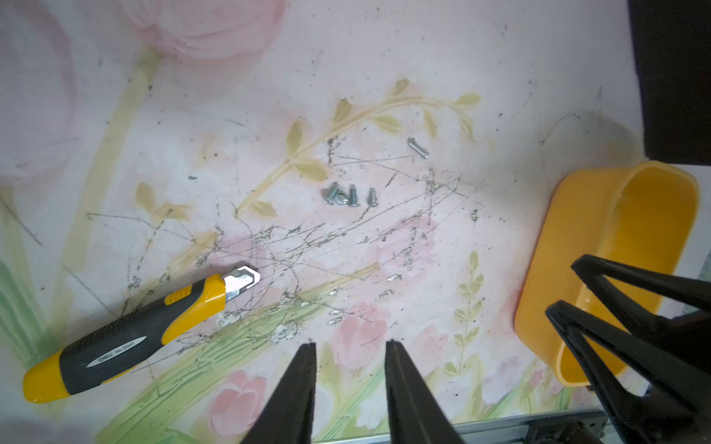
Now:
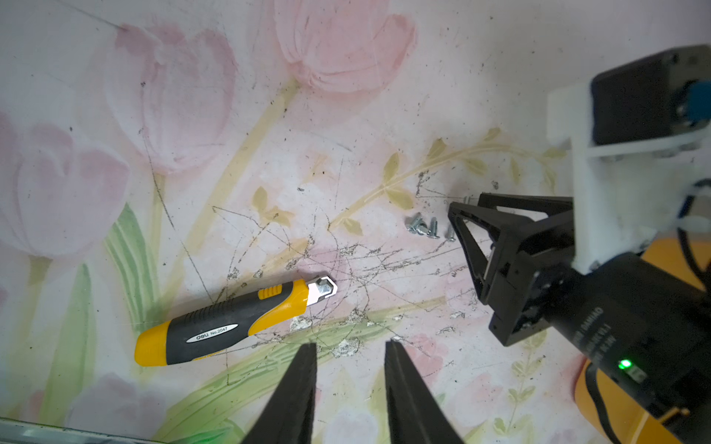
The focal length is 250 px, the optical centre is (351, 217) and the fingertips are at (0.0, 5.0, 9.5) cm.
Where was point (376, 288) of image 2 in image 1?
[304, 267]
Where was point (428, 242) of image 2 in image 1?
[351, 211]
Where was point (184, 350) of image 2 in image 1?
[86, 376]
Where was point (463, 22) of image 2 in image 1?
out of view
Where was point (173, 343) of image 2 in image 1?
[70, 372]
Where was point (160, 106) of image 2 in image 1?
out of view
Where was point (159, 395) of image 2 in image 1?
[80, 424]
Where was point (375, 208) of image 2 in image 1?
[285, 185]
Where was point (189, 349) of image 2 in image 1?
[92, 374]
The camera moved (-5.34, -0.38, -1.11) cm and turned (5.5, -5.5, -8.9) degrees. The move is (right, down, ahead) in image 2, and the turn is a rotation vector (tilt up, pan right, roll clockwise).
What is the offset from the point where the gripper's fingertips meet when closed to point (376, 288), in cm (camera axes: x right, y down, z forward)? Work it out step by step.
In image 1: (304, 267)
Lens distortion: small
Corrected for the turn = (304, 267) rotated by (-5.5, 5.5, 8.9) degrees = (319, 285)
Parallax in x = 319 - 376 = -57 px
Pixels from centre = 319 - 351 = -32 px
Depth = (focal length * move right - pixels from centre * move ahead) / parallax = (250 * (-5.34) - (-32) * (-1.11)) / (-57) = (-1335 - 35.52) / (-57) = -1370.52 / (-57) = 24.0 cm
Right of the camera: about 2.5 cm
Down from the camera: about 6.3 cm
From the fingertips = (right, down, depth) - fingertips = (2.5, 6.3, 24.0) - (0.0, 5.0, 9.5) = (2.5, 1.3, 14.5) cm
Is that point where the fingertips would close? no
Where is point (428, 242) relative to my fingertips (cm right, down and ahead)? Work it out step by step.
In image 1: (351, 211)
Lens distortion: small
Corrected for the turn = (351, 211) rotated by (-5.5, 5.5, 8.9) degrees = (374, 237)
Parallax in x = 374 - 428 = -54 px
Pixels from centre = 374 - 351 = 23 px
Depth = (focal length * move right - pixels from centre * move ahead) / parallax = (250 * (-5.34) - 23 * (-1.11)) / (-54) = (-1335 - (-25.53)) / (-54) = -1309.47 / (-54) = 24.2 cm
Right of the camera = (x - centre x) * depth / focal length = (428 - 351) * 24.2 / 250 = 7.5 cm
Down from the camera = (y - centre y) * depth / focal length = (242 - 217) * 24.2 / 250 = 2.4 cm
From the fingertips = (right, down, depth) - fingertips = (7.5, 2.4, 24.2) - (0.0, 5.0, 9.5) = (7.5, -2.6, 14.7) cm
Is that point where the fingertips would close? no
